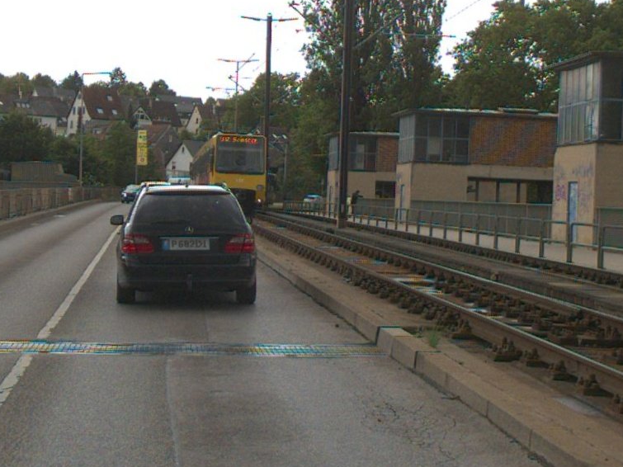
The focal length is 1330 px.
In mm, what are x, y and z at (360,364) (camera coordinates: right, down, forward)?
(402, 1040, 11257)

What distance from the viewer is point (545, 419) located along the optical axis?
311 inches

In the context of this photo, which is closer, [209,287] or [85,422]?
[85,422]

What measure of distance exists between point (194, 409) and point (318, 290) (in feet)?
30.0

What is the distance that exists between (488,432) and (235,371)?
9.82ft

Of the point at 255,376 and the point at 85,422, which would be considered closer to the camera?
the point at 85,422

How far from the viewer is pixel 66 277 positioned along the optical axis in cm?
2078

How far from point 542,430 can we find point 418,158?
193ft

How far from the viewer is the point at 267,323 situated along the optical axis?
14535 mm

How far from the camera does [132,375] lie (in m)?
10.4

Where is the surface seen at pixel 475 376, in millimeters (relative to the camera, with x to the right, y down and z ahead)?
(1147, 961, 9566)

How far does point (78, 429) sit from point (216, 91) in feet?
194

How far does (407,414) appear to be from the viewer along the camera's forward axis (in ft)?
29.8

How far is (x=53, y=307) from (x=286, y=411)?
748 centimetres

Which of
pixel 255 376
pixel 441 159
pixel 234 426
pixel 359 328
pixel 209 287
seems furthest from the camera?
pixel 441 159

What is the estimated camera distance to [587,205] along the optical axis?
3959 centimetres

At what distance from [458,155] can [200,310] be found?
55224 millimetres

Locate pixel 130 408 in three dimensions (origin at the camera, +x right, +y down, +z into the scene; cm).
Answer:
(-122, 112, 896)

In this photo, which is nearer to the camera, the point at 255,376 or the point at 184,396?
the point at 184,396

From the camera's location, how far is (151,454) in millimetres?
7492

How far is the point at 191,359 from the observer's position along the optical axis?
447 inches

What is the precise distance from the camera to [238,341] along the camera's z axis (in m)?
12.9

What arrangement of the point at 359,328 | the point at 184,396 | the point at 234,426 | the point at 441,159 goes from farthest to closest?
the point at 441,159
the point at 359,328
the point at 184,396
the point at 234,426
